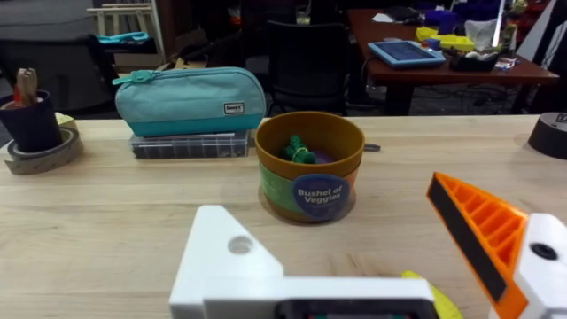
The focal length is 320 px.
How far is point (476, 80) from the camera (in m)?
1.18
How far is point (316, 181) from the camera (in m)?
0.36
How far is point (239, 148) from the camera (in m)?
0.53
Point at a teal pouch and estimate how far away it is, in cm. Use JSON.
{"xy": [175, 102], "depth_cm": 50.3}
